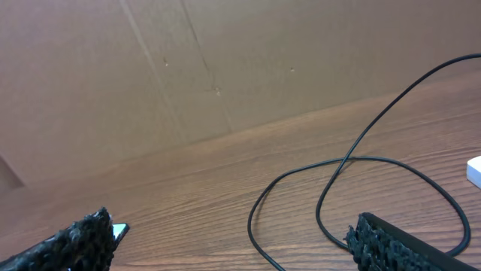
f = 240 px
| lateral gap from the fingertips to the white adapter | Right: 27.1 cm. |
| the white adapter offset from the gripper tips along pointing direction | 16.7 cm. |
